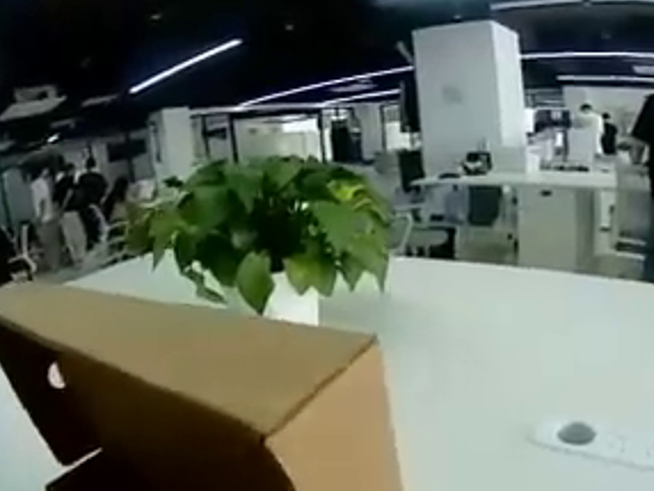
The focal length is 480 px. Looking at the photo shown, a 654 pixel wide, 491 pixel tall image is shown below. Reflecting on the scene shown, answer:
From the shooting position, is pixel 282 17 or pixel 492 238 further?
pixel 282 17

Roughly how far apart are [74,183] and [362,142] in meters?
3.678

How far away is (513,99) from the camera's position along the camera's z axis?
204.55 inches

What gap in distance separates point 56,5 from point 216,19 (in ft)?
5.469

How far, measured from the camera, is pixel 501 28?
5.031 metres

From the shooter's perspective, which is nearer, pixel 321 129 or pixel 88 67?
pixel 88 67

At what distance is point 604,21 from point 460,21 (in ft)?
5.649

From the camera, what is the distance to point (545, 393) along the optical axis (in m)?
0.496

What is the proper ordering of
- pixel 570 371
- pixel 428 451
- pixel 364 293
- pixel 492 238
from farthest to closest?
1. pixel 492 238
2. pixel 364 293
3. pixel 570 371
4. pixel 428 451

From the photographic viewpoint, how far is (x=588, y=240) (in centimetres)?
284.6

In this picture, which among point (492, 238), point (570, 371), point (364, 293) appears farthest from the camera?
point (492, 238)

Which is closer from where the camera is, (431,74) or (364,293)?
(364,293)

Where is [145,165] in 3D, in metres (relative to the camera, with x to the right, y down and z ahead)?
(-2.467, -1.174, 6.245)

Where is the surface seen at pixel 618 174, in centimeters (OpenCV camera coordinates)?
(174.4, -51.5, 254.5)

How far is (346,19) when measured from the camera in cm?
485.7

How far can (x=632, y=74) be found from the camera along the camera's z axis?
16.367 ft

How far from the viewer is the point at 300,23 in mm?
4883

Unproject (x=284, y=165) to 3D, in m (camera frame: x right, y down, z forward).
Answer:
(-0.057, -0.110, 0.649)

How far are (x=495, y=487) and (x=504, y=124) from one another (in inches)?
208.56

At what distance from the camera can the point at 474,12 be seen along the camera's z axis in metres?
4.848

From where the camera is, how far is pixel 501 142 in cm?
502.8

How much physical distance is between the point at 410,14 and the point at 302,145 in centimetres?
210.9

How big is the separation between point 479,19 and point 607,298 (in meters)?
5.118
